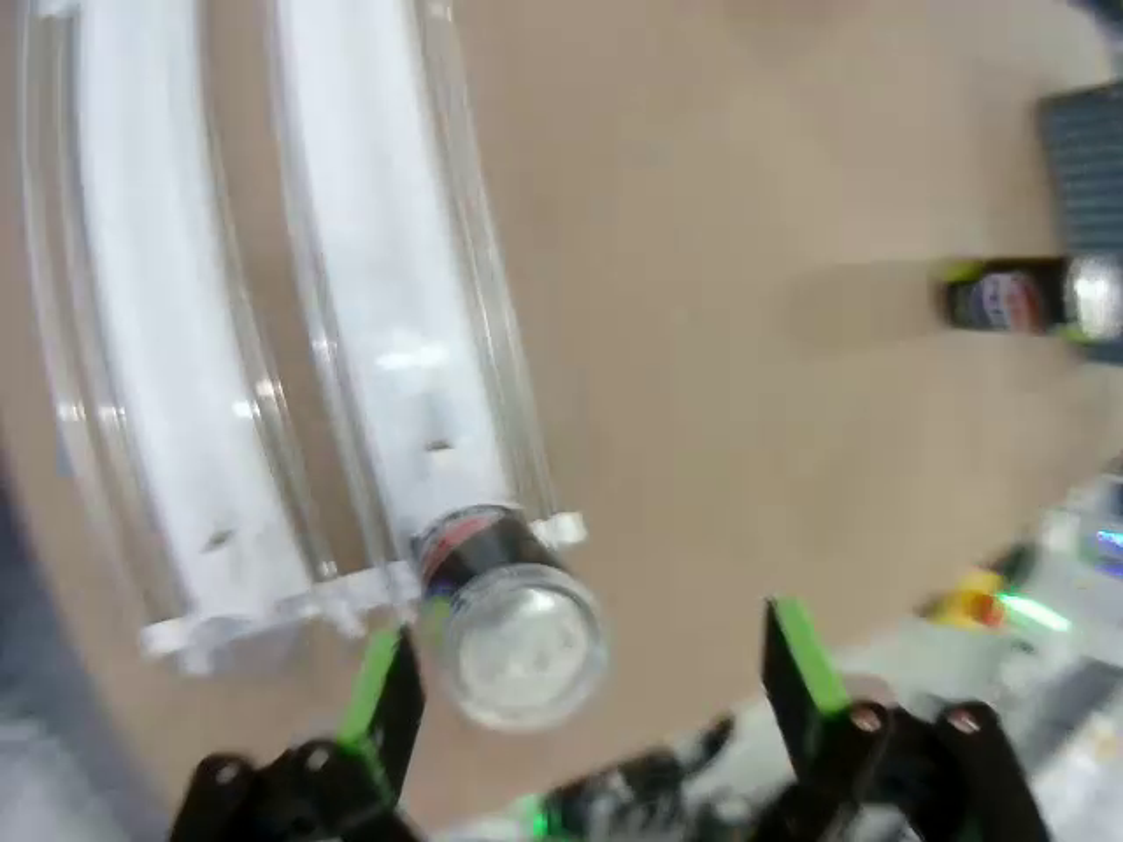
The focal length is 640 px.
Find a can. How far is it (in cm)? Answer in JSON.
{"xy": [516, 627], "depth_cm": 19.1}
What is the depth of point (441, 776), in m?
0.353
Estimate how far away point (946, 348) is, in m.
0.433
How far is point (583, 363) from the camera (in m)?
0.342
